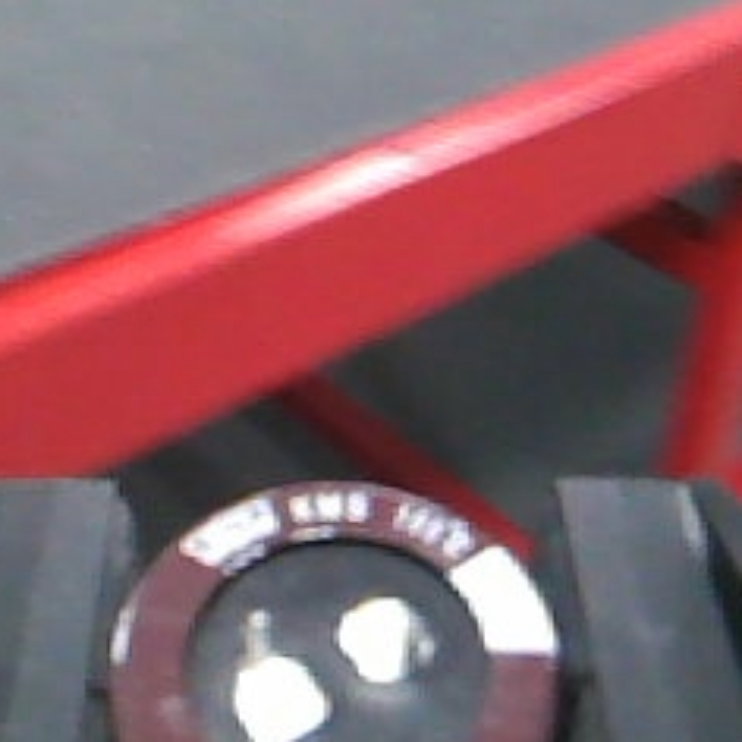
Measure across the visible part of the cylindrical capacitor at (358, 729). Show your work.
True span ~ 2.5 cm
Endpoints: (114, 729), (554, 729)
Apparent span = 554 - 114 = 440 px
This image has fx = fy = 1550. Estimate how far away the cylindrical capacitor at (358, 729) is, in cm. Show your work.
Distance = focal length * true span / apparent span = 1550 * 2.5 / 440 = 8.8 cm
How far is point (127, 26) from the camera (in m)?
0.85
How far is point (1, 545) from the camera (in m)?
0.10
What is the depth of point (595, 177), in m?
0.88
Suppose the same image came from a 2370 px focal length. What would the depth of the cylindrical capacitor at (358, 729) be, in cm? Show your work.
Distance = focal length * true span / apparent span = 2370 * 2.5 / 440 = 13.5 cm
